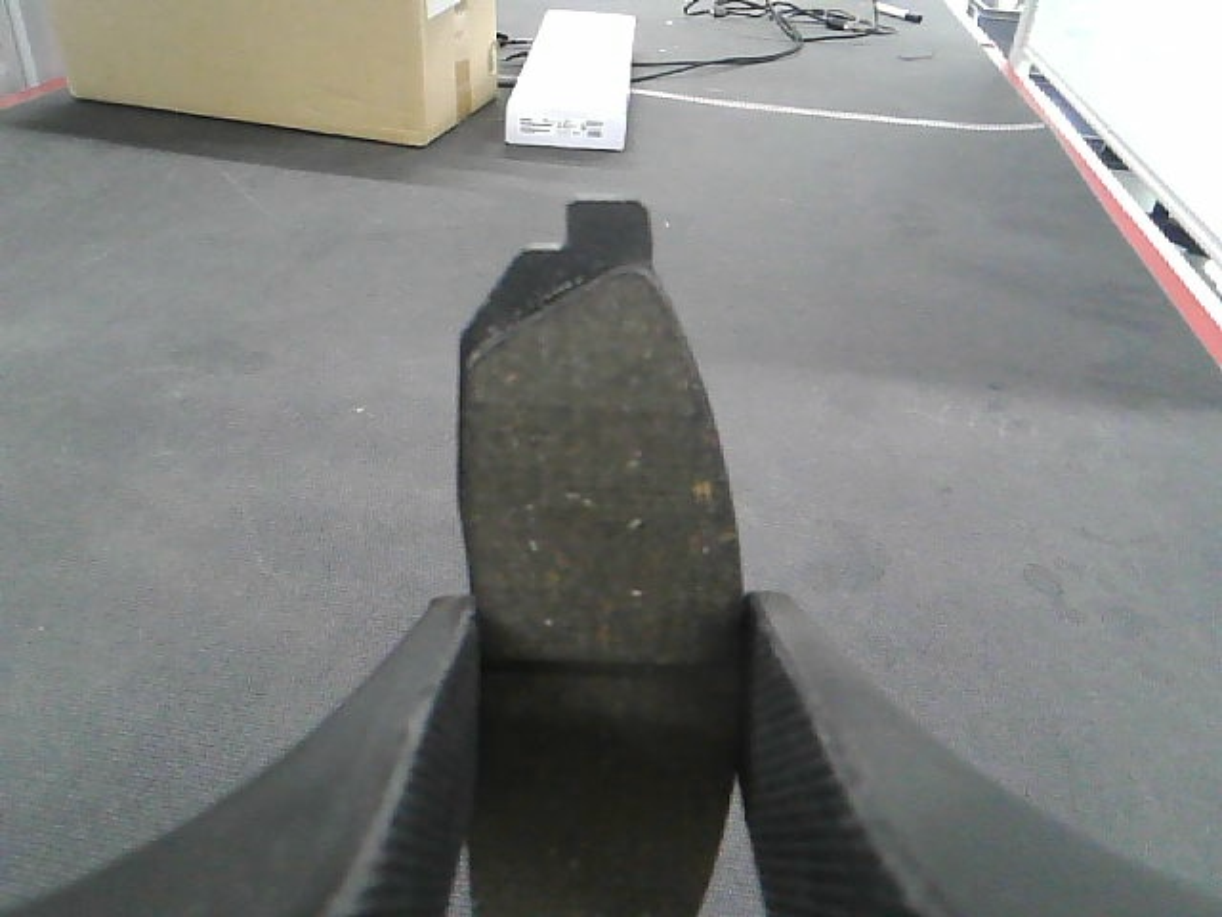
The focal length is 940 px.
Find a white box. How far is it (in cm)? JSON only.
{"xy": [575, 81], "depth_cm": 115.4}
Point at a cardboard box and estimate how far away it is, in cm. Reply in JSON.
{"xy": [396, 71], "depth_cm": 101.6}
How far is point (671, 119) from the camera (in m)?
1.197
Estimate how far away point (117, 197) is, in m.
0.888
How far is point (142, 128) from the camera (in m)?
1.051
